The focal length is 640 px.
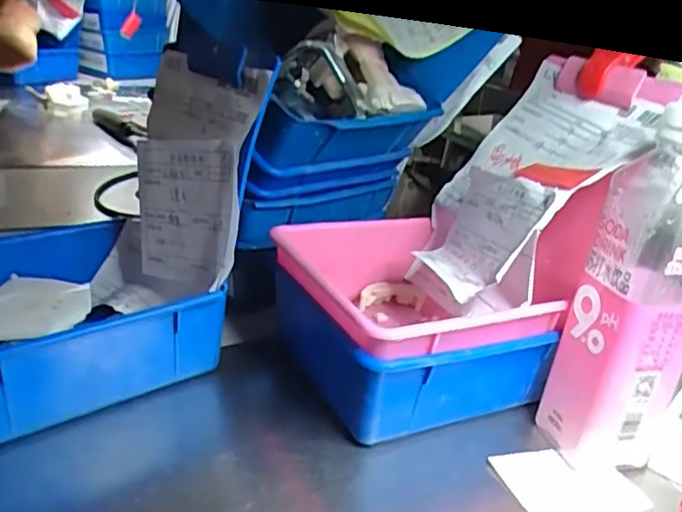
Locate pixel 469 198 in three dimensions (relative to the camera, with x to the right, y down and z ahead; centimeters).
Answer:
(9.3, -4.2, 45.6)

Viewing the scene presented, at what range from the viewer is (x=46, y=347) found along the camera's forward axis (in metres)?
0.350

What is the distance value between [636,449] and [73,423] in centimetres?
33.4

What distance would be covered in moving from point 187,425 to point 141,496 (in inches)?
2.19

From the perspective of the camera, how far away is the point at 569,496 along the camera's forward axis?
13.99 inches

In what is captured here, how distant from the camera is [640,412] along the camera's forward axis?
0.365 meters

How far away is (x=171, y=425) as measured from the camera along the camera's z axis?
38.5 centimetres

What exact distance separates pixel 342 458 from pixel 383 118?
0.257 metres

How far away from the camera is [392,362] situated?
0.343m

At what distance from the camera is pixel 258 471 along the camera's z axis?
0.353 m

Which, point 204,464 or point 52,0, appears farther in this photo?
point 52,0

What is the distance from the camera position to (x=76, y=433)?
37.6 cm

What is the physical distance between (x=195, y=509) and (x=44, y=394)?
11.1 cm

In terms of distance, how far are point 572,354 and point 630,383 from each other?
0.040 meters

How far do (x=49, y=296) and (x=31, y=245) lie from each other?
78mm

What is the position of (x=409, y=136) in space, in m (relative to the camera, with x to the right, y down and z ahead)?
(0.060, -0.105, 0.556)

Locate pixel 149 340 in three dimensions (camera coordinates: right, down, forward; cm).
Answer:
(-11.4, 5.0, 38.9)

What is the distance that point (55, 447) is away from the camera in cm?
36.5

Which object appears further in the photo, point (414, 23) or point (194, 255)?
point (414, 23)

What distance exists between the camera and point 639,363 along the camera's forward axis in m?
0.346

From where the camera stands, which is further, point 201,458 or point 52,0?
point 52,0

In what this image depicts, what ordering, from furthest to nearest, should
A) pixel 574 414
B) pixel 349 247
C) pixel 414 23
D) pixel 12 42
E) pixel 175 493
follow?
1. pixel 12 42
2. pixel 414 23
3. pixel 349 247
4. pixel 574 414
5. pixel 175 493

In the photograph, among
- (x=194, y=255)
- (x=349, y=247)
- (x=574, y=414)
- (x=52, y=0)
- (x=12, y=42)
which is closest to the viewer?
(x=574, y=414)
